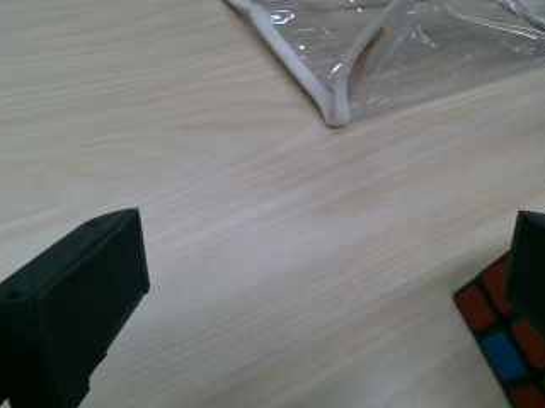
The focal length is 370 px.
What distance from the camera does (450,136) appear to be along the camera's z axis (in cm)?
21.1

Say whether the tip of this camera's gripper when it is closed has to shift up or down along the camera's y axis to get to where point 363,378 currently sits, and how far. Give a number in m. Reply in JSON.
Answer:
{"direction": "down", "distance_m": 0.055}

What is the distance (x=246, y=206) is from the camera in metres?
0.169

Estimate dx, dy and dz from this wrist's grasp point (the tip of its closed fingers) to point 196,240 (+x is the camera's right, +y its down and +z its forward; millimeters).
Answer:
(-47, 8, 44)

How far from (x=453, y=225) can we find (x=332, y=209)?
0.060 m

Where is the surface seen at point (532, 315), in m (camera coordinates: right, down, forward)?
(0.057, 0.024, 0.077)

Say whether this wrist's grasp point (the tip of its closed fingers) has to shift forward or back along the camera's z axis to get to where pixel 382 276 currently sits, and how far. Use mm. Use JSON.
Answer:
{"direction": "forward", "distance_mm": 42}

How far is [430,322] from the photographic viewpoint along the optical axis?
146 millimetres

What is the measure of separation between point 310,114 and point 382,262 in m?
0.094

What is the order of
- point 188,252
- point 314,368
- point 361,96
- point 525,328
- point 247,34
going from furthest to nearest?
point 247,34
point 361,96
point 188,252
point 314,368
point 525,328

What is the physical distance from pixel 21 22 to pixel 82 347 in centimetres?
24.0

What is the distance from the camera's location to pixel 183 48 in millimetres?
231

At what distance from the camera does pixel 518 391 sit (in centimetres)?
12.6

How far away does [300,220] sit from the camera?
0.548ft

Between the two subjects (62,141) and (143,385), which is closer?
(143,385)

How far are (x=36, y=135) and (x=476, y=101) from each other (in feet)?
0.829

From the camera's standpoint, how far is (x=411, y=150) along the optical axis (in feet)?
0.657

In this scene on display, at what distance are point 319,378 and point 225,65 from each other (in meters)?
0.180

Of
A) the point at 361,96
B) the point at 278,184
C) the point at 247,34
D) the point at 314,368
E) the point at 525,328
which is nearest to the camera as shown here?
the point at 525,328

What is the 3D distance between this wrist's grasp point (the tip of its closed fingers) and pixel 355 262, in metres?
0.052

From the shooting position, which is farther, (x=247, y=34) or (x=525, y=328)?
(x=247, y=34)

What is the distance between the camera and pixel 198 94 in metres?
0.208

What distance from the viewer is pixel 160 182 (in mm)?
171

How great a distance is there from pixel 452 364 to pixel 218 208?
11.4cm

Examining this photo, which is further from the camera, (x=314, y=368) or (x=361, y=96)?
(x=361, y=96)

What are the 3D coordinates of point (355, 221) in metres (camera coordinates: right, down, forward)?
(0.038, 0.008, 0.170)

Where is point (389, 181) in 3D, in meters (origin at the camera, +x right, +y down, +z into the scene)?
(0.060, -0.012, 0.186)
